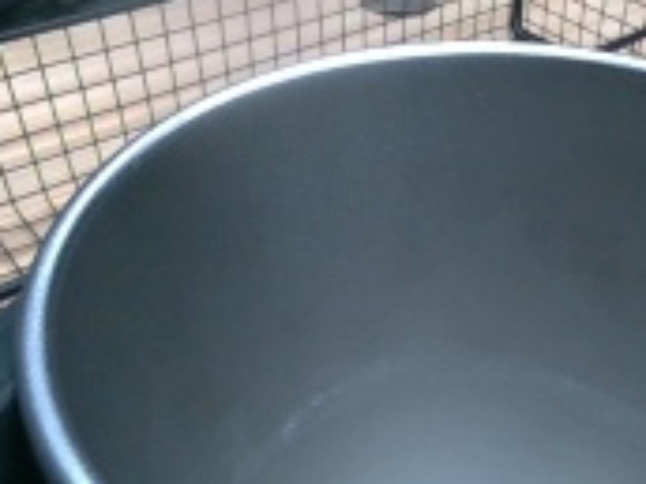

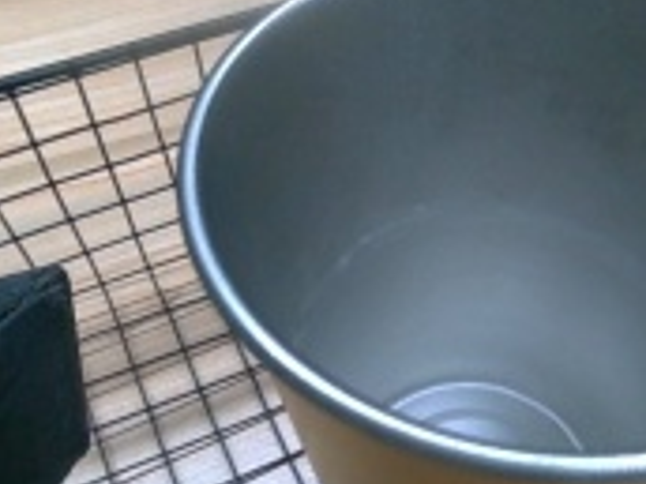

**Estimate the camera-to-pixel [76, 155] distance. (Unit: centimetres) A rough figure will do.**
26 cm

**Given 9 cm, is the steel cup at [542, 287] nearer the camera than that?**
no

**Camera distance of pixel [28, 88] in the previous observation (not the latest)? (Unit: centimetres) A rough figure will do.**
43 cm

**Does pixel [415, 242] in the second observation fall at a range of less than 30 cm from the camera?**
yes

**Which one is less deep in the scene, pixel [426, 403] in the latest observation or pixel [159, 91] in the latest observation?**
pixel [426, 403] in the latest observation

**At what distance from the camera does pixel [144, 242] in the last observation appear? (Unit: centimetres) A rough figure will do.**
24 cm

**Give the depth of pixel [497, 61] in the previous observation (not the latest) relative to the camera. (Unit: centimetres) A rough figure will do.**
10 cm

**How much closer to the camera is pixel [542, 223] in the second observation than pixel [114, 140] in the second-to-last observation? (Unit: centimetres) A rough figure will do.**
23 cm

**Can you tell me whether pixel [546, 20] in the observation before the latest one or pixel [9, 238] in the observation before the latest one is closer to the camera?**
pixel [9, 238] in the observation before the latest one

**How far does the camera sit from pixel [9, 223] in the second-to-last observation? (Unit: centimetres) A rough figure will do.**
34 cm

